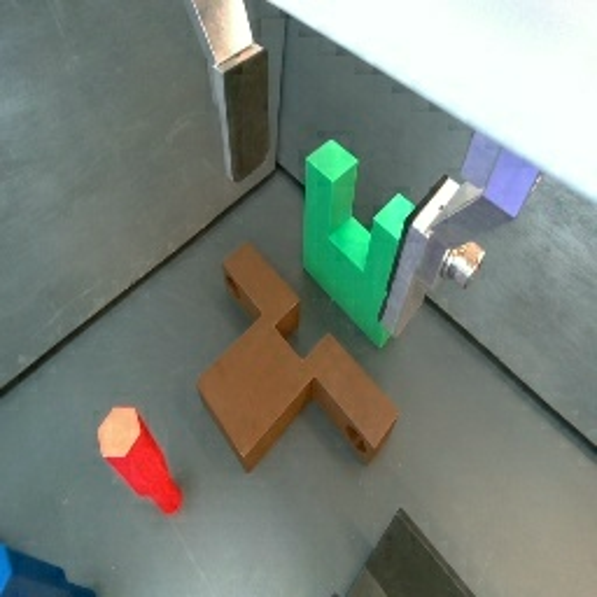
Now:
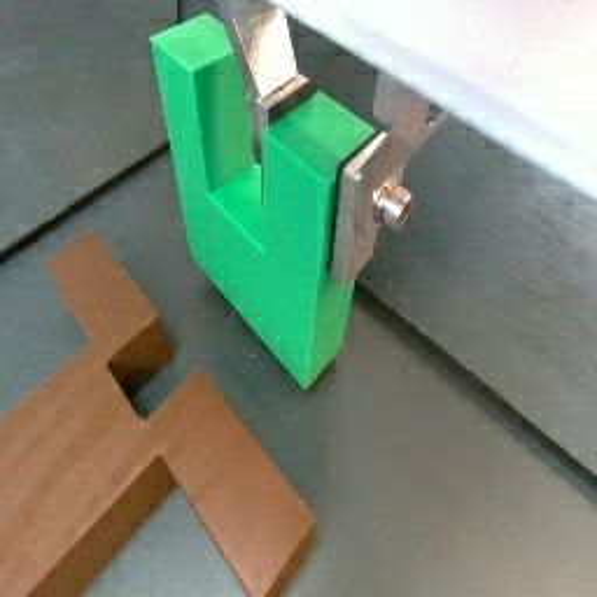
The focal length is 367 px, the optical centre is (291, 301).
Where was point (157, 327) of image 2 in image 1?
[297, 307]
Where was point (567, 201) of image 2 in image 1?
[546, 248]
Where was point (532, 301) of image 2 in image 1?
[522, 305]
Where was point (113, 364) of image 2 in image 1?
[278, 327]
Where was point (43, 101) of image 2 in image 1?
[201, 147]
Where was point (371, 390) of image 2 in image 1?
[422, 352]
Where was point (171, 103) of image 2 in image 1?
[315, 176]
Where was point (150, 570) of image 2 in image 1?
[304, 439]
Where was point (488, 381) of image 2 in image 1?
[493, 351]
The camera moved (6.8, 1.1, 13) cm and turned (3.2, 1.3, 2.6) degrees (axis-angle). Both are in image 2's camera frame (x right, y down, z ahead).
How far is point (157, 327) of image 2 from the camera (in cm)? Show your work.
Match in image 1: (297, 307)
Lens distortion: small
With the camera's turn undone = (297, 307) rotated by (-3.2, -1.3, -2.6) degrees = (289, 327)
Disparity in x = 289 - 157 = 132 px
Pixels from centre = 289 - 291 = -2 px
Depth = (focal length * move right - pixels from centre * move ahead) / disparity = (367 * 6.8 - (-2) * 13) / 132 = (2495.6 - (-26)) / 132 = 2521.6 / 132 = 19.1 cm
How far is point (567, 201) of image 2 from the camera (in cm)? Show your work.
Match in image 1: (546, 248)
Lens distortion: small, but non-square pixels can throw off triangulation
Depth: about 17.6 cm
